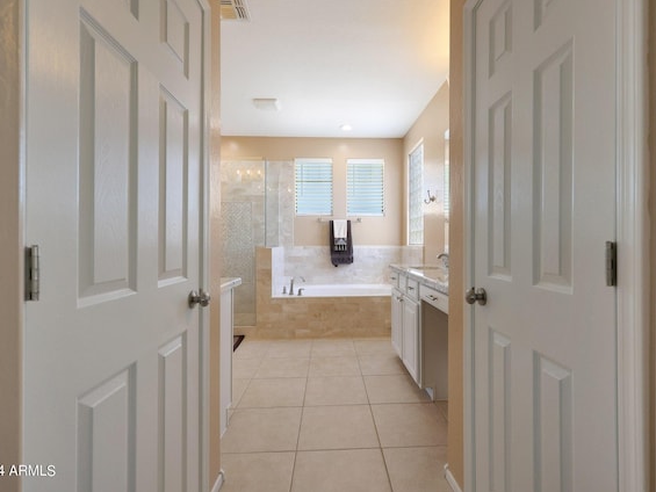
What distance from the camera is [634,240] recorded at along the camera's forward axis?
1.84 feet

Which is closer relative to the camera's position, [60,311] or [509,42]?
[60,311]

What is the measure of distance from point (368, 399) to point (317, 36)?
260 cm

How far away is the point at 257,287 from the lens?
392cm

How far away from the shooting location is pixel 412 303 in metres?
2.38

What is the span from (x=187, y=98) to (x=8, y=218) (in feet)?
2.58

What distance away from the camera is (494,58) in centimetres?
108

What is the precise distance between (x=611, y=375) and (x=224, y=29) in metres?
2.75

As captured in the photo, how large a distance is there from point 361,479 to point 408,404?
784mm

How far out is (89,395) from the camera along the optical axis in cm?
67

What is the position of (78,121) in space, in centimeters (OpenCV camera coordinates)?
(-46, -23, 64)

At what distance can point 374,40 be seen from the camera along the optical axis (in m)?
2.37

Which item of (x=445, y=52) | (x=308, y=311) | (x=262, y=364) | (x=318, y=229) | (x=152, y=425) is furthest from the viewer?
(x=318, y=229)

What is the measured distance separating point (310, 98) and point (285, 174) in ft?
4.83

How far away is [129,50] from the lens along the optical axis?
79cm

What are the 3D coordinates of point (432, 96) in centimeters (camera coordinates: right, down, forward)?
(106, -151, 327)

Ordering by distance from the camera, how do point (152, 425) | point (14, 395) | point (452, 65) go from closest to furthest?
point (14, 395) < point (152, 425) < point (452, 65)

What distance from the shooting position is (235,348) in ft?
11.6

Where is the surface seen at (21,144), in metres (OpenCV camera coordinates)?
(-0.45, -0.15, 0.51)

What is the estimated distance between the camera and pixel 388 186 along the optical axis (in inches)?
185

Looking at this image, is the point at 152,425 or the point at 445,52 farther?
the point at 445,52

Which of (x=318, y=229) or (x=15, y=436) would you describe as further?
(x=318, y=229)

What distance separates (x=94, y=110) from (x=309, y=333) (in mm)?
3442
